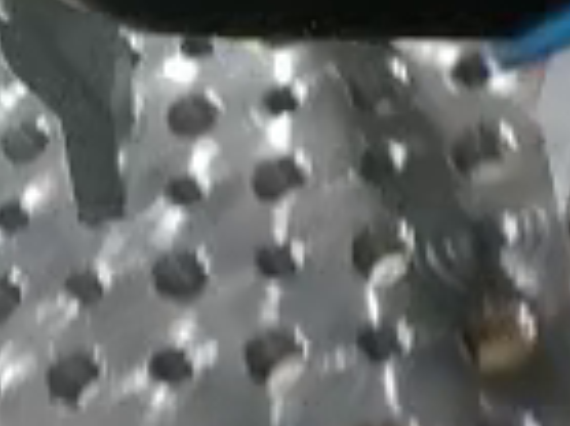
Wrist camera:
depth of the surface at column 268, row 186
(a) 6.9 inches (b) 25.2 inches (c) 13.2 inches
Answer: a
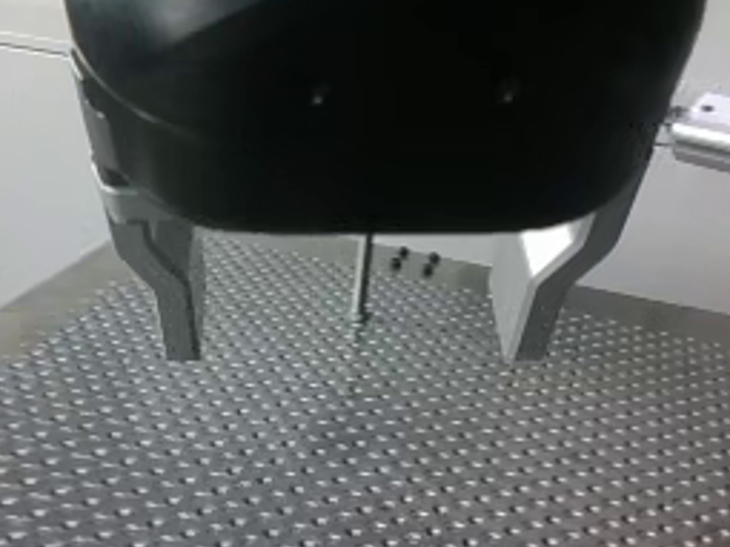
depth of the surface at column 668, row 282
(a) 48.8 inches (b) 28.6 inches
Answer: a
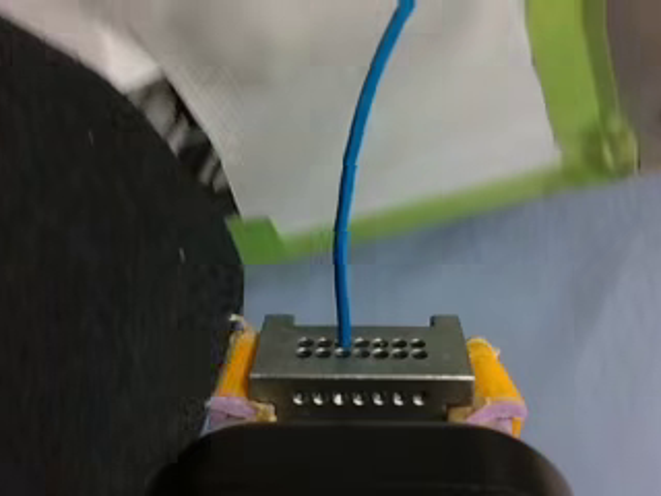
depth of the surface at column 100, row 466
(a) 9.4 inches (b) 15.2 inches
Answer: b
